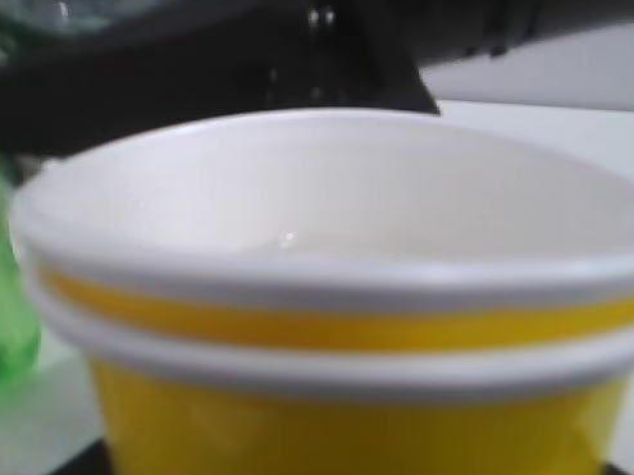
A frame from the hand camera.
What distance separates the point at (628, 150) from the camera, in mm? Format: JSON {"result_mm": 471}
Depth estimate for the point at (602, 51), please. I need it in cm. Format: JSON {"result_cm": 58.0}
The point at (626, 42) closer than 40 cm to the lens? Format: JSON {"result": false}
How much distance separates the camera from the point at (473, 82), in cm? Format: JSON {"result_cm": 64.6}
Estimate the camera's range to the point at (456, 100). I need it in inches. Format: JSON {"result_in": 25.8}
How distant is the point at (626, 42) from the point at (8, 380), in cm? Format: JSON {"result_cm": 56.2}
